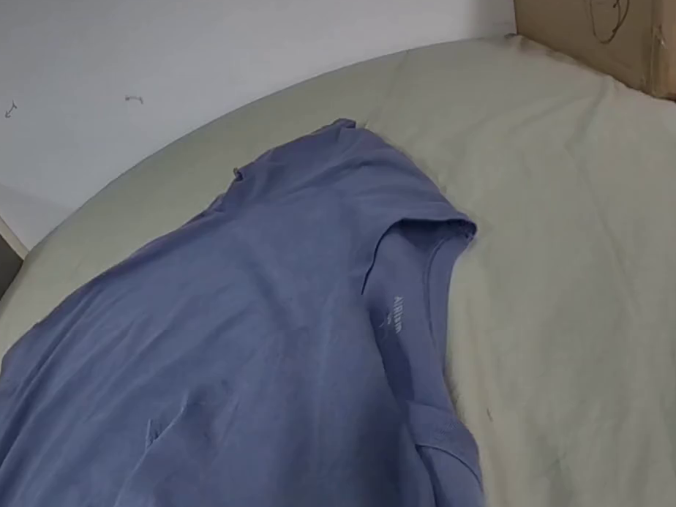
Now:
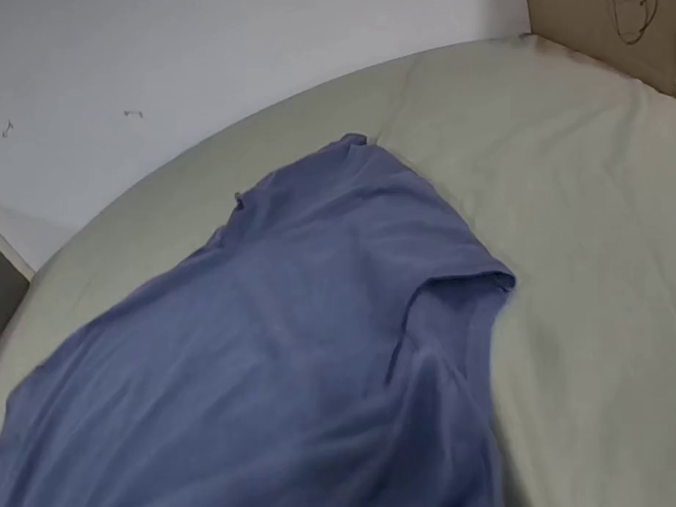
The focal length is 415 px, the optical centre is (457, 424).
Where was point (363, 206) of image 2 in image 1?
[350, 175]
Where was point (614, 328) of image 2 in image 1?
[558, 264]
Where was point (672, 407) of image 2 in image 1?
[604, 322]
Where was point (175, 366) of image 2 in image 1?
[176, 307]
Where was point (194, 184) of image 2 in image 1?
[194, 162]
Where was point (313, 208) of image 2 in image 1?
[306, 178]
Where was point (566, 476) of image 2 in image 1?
[509, 370]
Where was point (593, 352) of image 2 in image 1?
[538, 282]
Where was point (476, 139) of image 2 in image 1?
[454, 123]
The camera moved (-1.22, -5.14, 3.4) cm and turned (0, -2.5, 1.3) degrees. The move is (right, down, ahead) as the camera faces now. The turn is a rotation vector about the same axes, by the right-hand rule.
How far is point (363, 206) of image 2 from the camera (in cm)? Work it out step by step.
In image 1: (350, 175)
Lens distortion: too large to triangulate
Estimated depth ≈ 30.1 cm
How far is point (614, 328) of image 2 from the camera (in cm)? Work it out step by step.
In image 1: (558, 264)
Lens distortion: too large to triangulate
Estimated depth ≈ 21.1 cm
